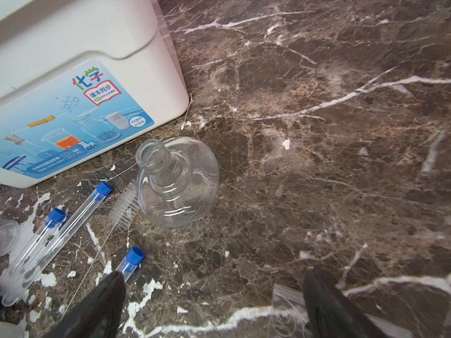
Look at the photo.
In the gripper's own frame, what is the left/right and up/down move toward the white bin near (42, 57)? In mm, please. Go 128 mm left and 83 mm up.
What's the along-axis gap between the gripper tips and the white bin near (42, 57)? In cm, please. Close to 11.8 cm.
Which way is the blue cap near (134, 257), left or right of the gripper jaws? It's left for the blue cap near (134, 257).
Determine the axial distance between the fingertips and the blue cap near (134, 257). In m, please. Still 0.083 m.
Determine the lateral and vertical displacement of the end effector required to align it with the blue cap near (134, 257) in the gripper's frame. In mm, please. Move the gripper 74 mm left and 81 mm down.
